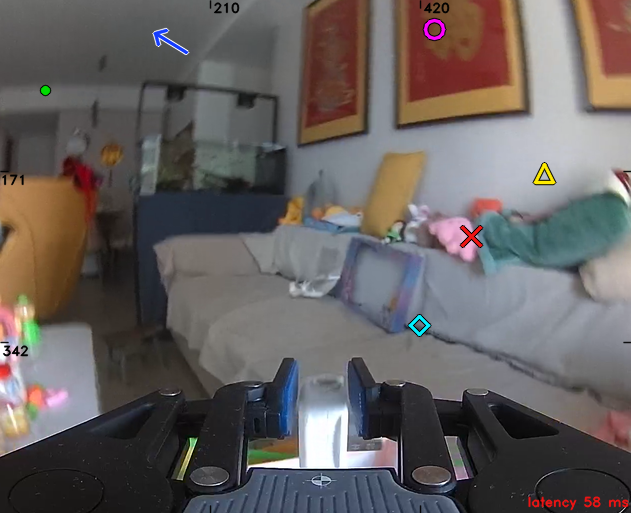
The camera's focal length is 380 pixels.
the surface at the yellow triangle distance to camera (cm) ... 105
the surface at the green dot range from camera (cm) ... 387
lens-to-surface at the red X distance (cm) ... 110
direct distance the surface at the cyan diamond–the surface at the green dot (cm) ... 554
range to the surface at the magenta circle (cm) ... 139
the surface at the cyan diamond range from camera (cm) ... 123
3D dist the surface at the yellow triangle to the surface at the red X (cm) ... 35
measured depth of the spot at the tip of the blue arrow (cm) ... 302
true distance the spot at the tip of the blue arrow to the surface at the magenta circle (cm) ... 292
